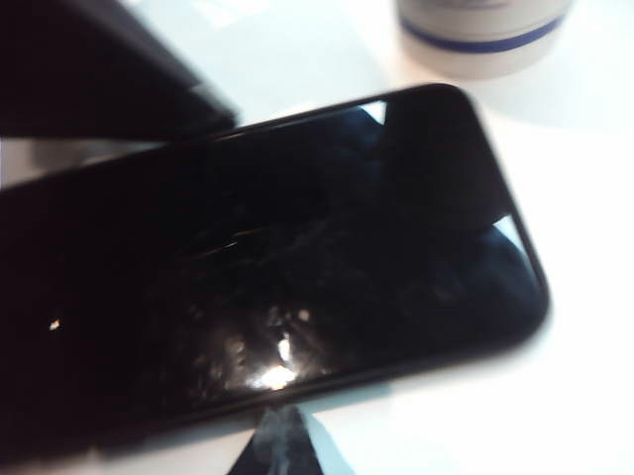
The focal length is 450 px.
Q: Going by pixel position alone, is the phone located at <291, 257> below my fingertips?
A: No.
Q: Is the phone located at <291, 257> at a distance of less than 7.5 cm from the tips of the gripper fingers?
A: Yes.
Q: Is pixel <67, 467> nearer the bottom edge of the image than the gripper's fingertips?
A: Yes.
